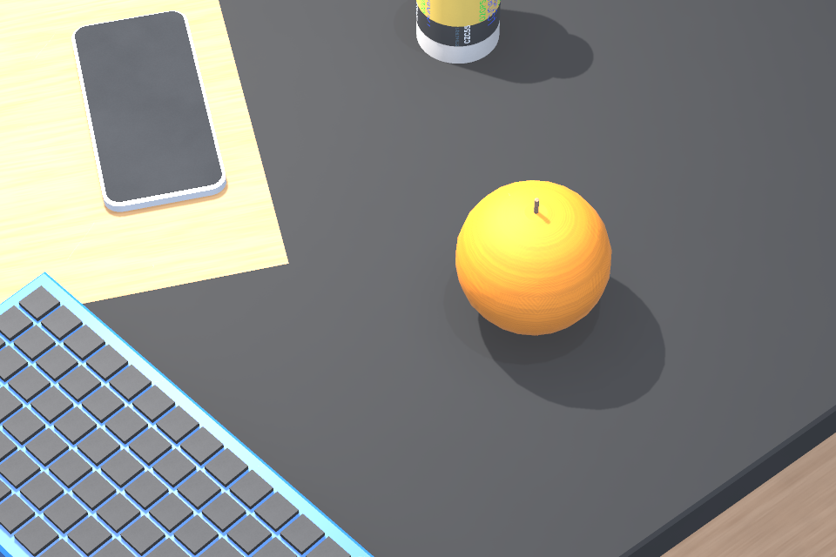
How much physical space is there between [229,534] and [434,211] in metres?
0.249

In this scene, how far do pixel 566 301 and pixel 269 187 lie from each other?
21.0cm

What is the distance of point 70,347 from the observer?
3.822ft

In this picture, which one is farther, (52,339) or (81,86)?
(81,86)

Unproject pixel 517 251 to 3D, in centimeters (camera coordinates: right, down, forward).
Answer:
(5.2, -1.4, 113.3)

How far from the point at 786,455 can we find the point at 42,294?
413mm

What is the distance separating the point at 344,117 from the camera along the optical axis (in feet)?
4.226

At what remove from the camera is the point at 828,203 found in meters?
1.246

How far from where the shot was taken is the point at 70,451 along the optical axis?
1124mm

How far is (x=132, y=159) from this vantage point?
125.8cm

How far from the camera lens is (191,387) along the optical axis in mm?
1169

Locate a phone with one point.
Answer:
[147, 111]

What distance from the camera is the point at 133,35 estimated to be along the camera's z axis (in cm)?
131.9

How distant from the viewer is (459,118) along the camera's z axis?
1.287 meters

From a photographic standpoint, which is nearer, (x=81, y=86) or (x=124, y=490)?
(x=124, y=490)

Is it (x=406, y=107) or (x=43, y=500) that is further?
(x=406, y=107)

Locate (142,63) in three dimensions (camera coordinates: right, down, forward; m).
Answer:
(-0.166, -0.129, 1.304)

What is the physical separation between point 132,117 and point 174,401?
21.4 cm
